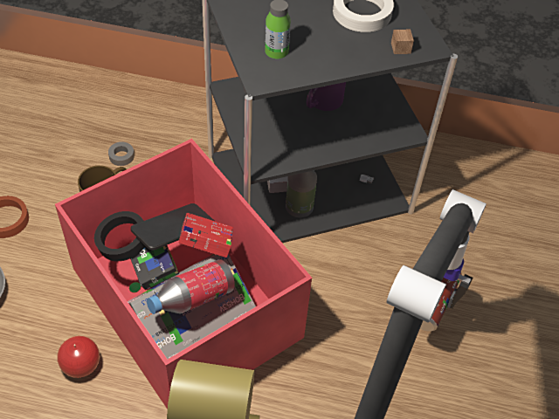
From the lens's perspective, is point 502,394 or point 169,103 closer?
point 502,394

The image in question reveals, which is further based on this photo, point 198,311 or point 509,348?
point 509,348

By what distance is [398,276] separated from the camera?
1019mm

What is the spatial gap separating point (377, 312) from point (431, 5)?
193.3 cm

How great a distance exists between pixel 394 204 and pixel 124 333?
66.7cm

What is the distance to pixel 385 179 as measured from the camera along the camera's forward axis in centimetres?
186.5

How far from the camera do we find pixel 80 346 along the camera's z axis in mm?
1508

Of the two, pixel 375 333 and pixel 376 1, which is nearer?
pixel 376 1

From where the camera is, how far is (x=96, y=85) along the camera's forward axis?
6.636ft

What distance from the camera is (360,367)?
1.584m

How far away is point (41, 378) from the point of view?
5.062 ft

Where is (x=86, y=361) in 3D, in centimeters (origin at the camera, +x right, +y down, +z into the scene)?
(-35.5, 28.1, 150.3)

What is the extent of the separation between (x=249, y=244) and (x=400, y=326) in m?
0.611

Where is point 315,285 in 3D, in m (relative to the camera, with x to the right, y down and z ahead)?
(0.075, 0.157, 1.696)

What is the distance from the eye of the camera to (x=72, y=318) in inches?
63.94

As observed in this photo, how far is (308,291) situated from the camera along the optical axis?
147.6 cm

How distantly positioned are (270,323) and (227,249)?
0.160m
